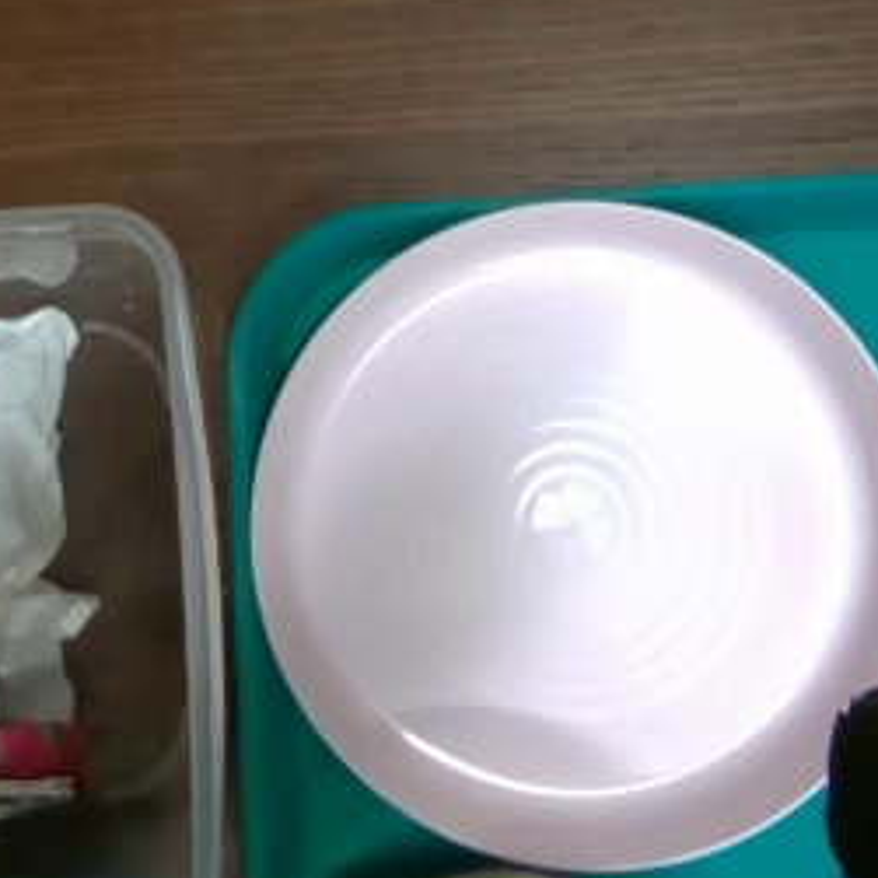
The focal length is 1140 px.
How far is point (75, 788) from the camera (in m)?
0.307
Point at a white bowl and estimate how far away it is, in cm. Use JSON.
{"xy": [589, 515], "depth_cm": 33.8}
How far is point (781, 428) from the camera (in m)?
0.326
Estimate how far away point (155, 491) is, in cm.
35.6
